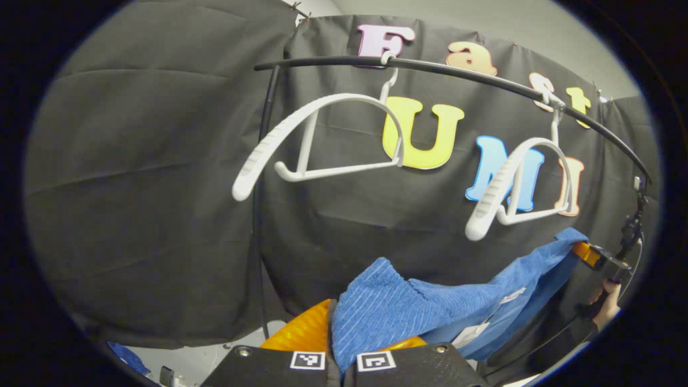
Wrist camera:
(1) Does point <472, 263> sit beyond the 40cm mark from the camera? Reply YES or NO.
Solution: YES
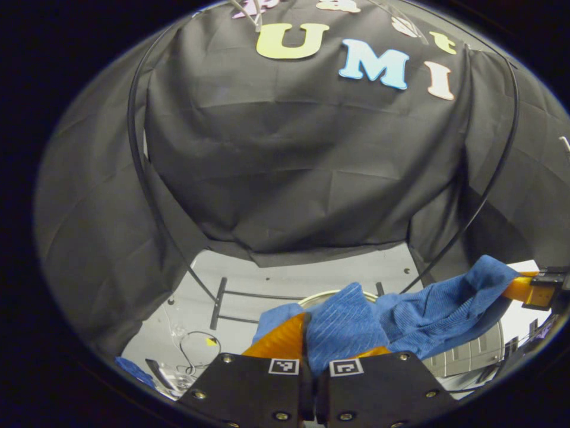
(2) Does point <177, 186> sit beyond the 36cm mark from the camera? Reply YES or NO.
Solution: YES
